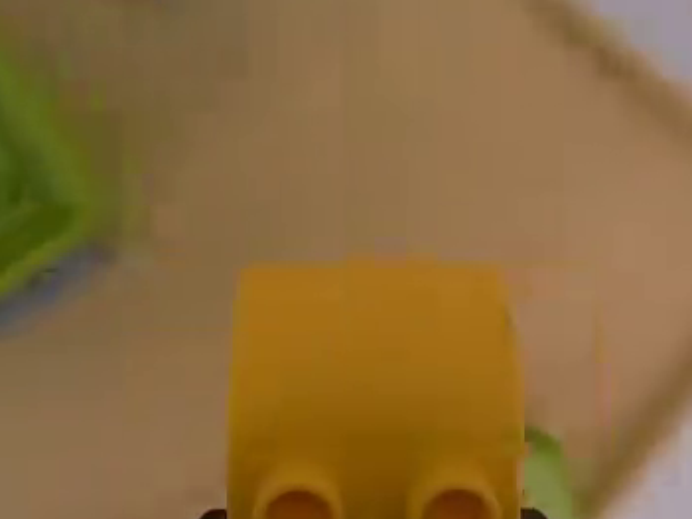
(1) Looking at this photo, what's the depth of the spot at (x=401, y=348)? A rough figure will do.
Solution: 83 millimetres or so.
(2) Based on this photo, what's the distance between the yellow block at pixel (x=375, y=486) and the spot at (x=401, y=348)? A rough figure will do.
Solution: Straight line: 15 millimetres.
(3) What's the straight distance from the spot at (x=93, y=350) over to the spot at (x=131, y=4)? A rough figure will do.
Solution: ~86 millimetres
